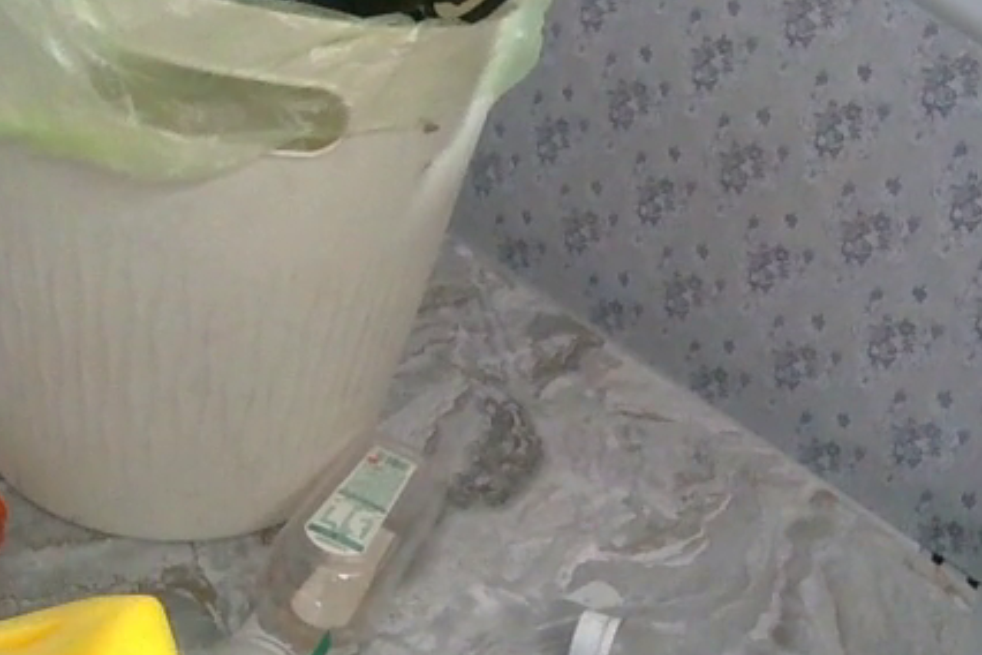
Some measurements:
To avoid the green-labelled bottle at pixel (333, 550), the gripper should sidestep right.
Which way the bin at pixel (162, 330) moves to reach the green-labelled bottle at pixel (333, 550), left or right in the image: right.
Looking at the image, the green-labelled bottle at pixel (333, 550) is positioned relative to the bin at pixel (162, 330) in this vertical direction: down.
